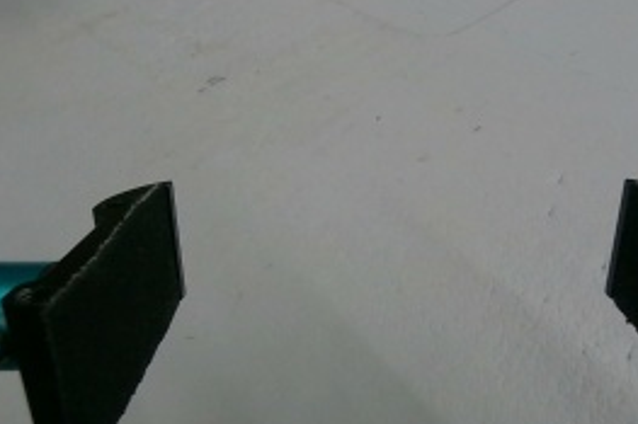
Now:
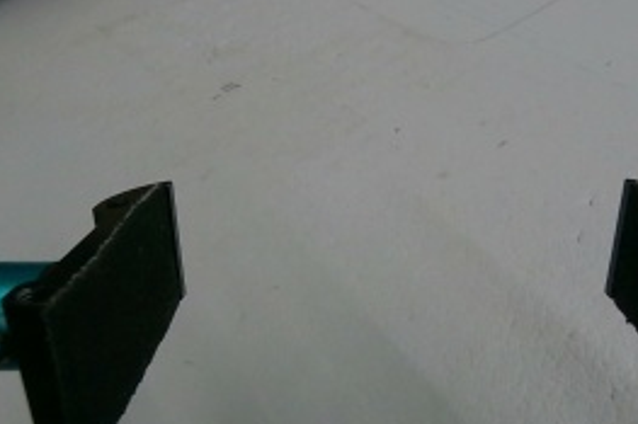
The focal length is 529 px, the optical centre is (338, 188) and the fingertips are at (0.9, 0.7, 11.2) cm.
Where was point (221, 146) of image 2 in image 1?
[209, 137]
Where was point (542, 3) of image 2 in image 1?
out of view
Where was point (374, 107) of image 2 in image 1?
[355, 97]
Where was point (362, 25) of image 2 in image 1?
[340, 19]
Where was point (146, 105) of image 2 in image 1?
[134, 99]
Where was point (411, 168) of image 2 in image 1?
[392, 153]
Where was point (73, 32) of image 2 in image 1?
[56, 29]
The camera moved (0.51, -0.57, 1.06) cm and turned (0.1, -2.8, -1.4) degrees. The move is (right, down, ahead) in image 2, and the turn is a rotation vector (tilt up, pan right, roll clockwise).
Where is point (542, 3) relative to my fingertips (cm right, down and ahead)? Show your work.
In image 1: out of view, so can't triangulate
Estimated depth ~ 30.4 cm
Right of the camera = (x - centre x) * depth / focal length = (542 - 338) * 30.4 / 529 = 11.7 cm
Down from the camera = (y - centre y) * depth / focal length = (3 - 188) * 30.4 / 529 = -10.6 cm
From the fingertips = (right, down, depth) - fingertips = (11.7, -10.6, 30.4) - (0.9, 0.7, 11.2) = (10.8, -11.3, 19.2) cm
Between the fingers? no
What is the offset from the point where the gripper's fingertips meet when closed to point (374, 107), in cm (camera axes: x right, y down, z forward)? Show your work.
In image 1: (355, 97)
Lens distortion: small
Without the rotation = (355, 97) rotated by (-0.1, 2.8, 1.4) degrees = (383, 98)
Parallax in x = 383 - 374 = 9 px, too small to triangulate
Estimated depth ~ 23.8 cm
Right of the camera = (x - centre x) * depth / focal length = (374 - 338) * 23.8 / 529 = 1.6 cm
Down from the camera = (y - centre y) * depth / focal length = (107 - 188) * 23.8 / 529 = -3.6 cm
From the fingertips = (right, down, depth) - fingertips = (1.6, -3.6, 23.8) - (0.9, 0.7, 11.2) = (0.7, -4.3, 12.6) cm
Between the fingers? no
